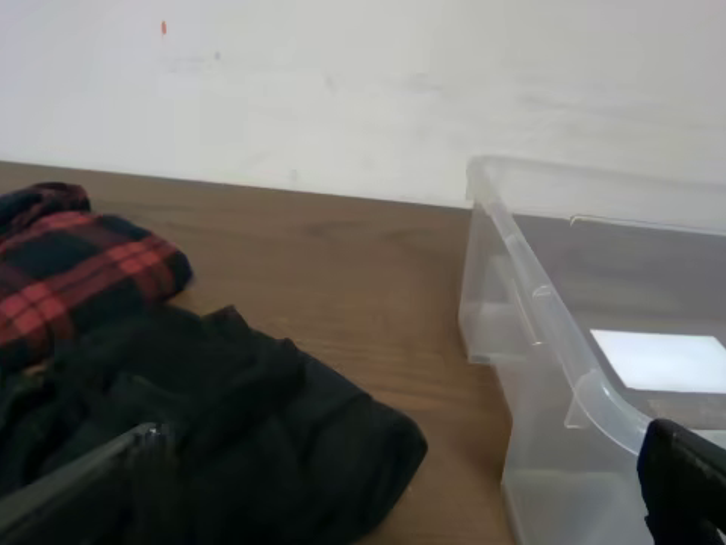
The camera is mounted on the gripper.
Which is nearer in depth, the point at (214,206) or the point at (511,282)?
Closer: the point at (511,282)
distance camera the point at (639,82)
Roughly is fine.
Roughly 54 cm from the viewpoint.
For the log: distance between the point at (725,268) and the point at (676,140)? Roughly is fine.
My estimate is 22 cm.
